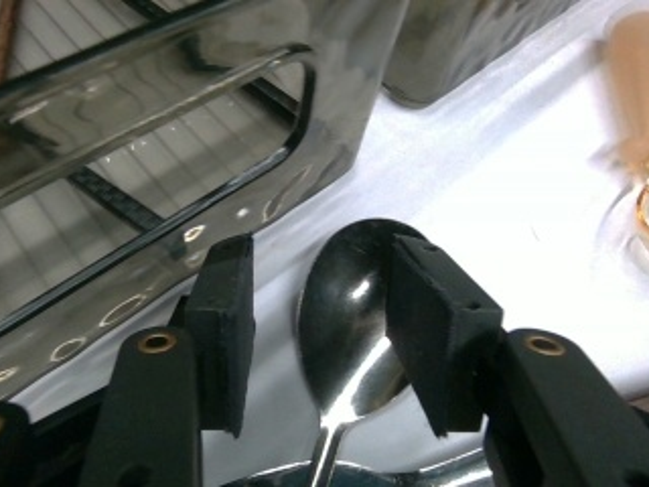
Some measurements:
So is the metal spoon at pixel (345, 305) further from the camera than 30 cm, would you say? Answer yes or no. no
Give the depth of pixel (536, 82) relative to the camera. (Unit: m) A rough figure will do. around 0.19 m
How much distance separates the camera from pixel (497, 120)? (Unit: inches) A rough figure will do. around 7 in
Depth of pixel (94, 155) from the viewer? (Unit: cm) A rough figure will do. around 6 cm
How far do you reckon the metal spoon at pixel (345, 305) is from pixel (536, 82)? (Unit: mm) around 141 mm
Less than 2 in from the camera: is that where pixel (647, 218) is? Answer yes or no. no
